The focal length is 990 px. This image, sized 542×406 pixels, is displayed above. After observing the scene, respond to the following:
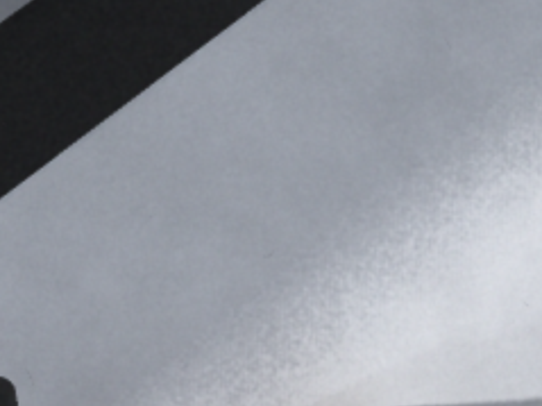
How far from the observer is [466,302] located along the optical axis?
0.339 meters

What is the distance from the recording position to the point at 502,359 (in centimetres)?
33.8

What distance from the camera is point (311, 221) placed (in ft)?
1.098

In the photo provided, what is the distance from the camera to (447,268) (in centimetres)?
33.9

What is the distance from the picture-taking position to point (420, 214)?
34.1cm

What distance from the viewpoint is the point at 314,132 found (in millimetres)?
339
